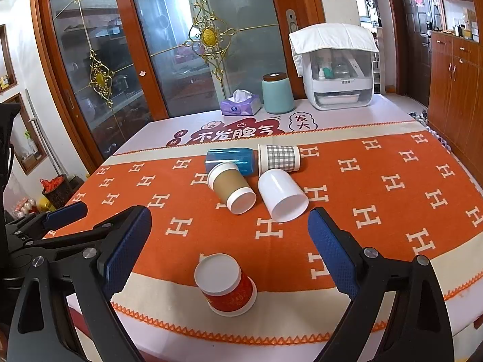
Not the pixel distance, the real one: how far is the checked cup at [278, 158] from the red paper cup at [226, 286]? Use a full sentence. -> The segment joining the checked cup at [278, 158] and the red paper cup at [226, 286] has a length of 29.5 cm.
What gripper opening do I need for the teal canister? Use a full sentence. -> Edge to edge, the teal canister spans 11.3 cm.
Not the pixel distance, the real one: how far is the brown-sleeved cup at [230, 187] from the tissue box at [240, 104]? Use a full sentence. -> A straight line from the brown-sleeved cup at [230, 187] to the tissue box would be 50.4 cm long.
Given the blue cup at [230, 157] and the orange patterned cloth, return the one farther from the camera. Use a full sentence. -> Comparing how far the blue cup at [230, 157] and the orange patterned cloth are from the camera, the farther is the blue cup.
